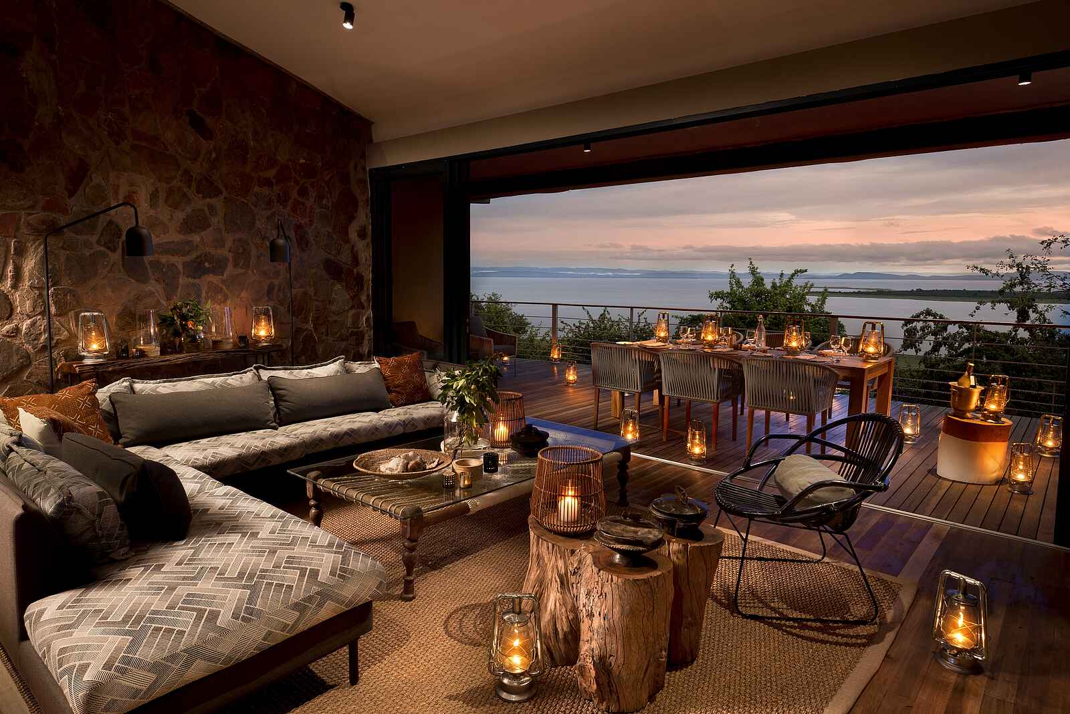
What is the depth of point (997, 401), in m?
4.591
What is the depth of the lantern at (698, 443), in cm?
496.1
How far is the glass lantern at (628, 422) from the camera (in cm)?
549.7
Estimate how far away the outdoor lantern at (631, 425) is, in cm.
549.7
